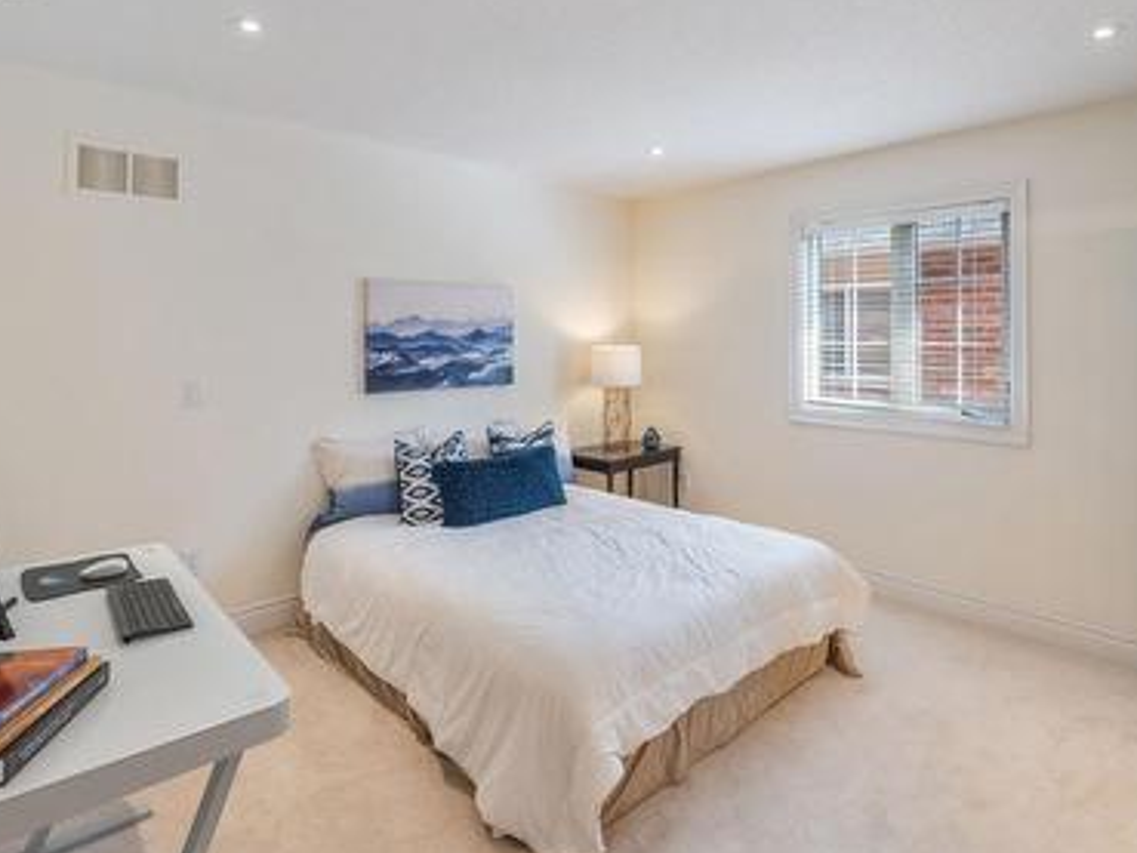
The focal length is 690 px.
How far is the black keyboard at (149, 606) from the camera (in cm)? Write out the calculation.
Opposite edges: (110, 616), (181, 600)
Real size: about 15.6 cm
Size in the image = sqrt((181 - 110)^2 + (616 - 600)^2) = 73 px
Depth = focal length * real size / size in the image = 690 * 15.6 / 73 = 147.5 cm
